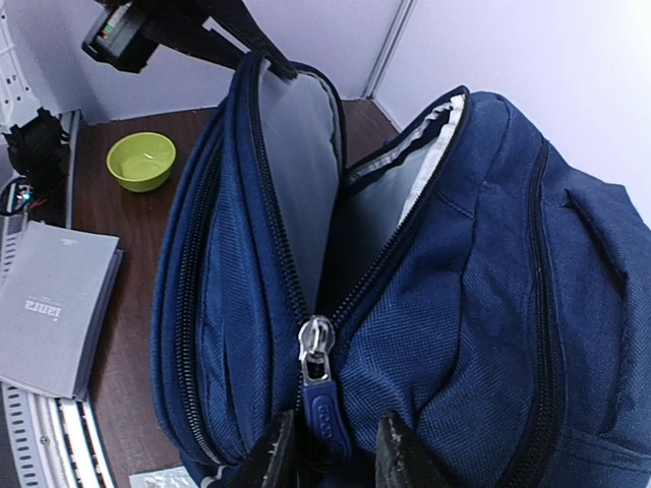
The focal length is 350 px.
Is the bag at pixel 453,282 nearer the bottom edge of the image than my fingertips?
no
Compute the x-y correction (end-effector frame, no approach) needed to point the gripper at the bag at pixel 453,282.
4.2 centimeters right, 2.7 centimeters up
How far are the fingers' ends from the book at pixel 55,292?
42.2 centimeters
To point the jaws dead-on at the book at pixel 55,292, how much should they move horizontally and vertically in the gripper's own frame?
34.7 centimeters left, 10.5 centimeters down
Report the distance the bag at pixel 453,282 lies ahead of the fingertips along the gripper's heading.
3.9 centimeters
